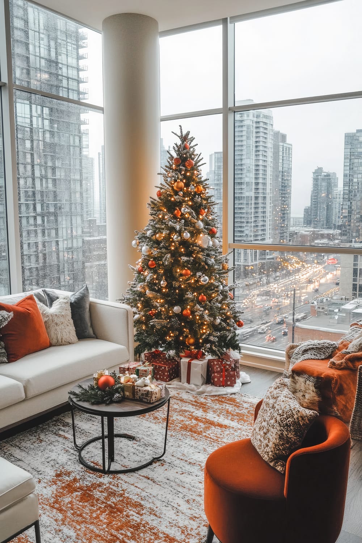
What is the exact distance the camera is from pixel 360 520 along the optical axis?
2.45 metres

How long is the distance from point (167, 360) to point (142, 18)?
3.78 meters

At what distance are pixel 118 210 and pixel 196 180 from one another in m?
1.14

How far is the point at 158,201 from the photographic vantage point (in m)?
4.54

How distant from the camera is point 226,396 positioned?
13.6ft

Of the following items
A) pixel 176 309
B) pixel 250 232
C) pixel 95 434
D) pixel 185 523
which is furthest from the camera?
pixel 250 232

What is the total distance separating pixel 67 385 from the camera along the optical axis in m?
3.55

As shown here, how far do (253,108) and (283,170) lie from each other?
780 millimetres

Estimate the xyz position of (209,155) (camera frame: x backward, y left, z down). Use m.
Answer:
(-5.28, -0.34, -1.39)

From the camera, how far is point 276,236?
4.93 meters

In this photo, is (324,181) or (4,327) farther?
(324,181)

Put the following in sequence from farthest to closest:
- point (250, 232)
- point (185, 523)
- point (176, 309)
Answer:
1. point (250, 232)
2. point (176, 309)
3. point (185, 523)

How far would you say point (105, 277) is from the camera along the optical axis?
5.47m

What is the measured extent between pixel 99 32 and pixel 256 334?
161 inches

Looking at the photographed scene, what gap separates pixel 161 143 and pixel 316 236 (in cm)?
232

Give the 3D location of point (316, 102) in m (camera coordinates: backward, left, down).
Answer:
(-4.54, -1.40, -1.75)

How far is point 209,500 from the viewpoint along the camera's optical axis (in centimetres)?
209

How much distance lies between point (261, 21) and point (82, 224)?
3.00m

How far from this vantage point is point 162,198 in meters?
4.46

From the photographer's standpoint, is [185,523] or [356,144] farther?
[356,144]

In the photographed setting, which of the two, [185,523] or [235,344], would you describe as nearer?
[185,523]

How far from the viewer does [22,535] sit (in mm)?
2293

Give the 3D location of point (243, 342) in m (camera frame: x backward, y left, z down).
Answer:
(-5.27, -0.75, 0.85)
